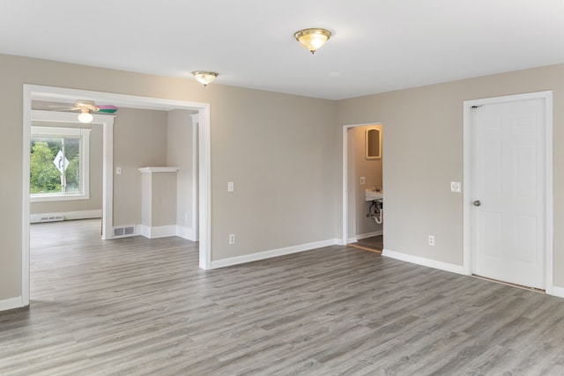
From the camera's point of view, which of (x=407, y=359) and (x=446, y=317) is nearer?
(x=407, y=359)

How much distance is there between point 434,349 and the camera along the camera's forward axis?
9.53 ft

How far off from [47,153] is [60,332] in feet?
25.5

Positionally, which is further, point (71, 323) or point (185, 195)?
point (185, 195)

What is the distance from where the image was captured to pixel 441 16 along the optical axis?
2.73 meters

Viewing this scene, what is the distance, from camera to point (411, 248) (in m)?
5.46

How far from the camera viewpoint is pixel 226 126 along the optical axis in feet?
17.1

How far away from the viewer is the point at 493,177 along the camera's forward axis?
180 inches

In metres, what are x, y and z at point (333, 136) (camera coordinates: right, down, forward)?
(0.86, -0.85, 6.50)

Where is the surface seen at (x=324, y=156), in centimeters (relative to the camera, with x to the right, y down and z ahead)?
(70, -52, 638)

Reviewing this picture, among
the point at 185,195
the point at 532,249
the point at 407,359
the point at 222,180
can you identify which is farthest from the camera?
the point at 185,195

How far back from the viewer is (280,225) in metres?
5.86

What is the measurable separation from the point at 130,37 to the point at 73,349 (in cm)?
247

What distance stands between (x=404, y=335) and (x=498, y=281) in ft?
6.93

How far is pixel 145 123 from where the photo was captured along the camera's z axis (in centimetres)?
768

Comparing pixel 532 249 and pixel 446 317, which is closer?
pixel 446 317

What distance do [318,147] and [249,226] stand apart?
1774mm

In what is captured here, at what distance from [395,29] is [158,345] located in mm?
3017

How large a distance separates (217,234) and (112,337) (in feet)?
7.28

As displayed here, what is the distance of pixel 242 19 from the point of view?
2.81m

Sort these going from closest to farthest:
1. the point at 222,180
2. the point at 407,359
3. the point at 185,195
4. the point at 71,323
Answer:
the point at 407,359, the point at 71,323, the point at 222,180, the point at 185,195

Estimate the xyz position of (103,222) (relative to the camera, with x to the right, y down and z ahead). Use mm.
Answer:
(-3308, 637, 7242)

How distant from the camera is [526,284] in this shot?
4344 millimetres
